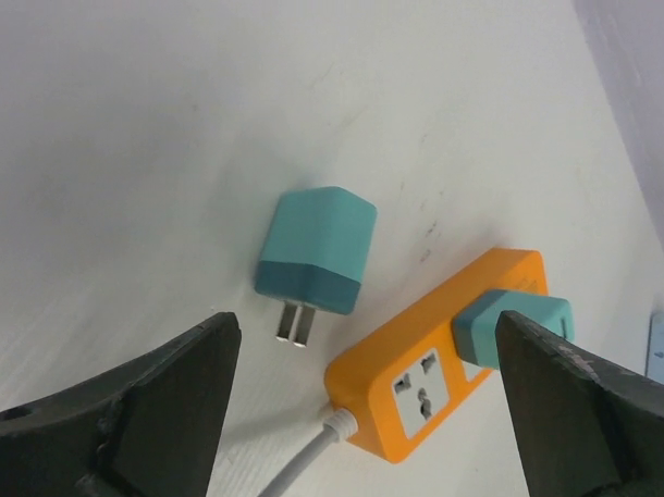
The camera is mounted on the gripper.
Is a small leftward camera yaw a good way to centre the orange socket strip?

no

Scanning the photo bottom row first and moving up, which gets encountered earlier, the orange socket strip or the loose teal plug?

the orange socket strip

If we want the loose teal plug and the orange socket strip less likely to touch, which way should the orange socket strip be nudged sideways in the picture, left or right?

right

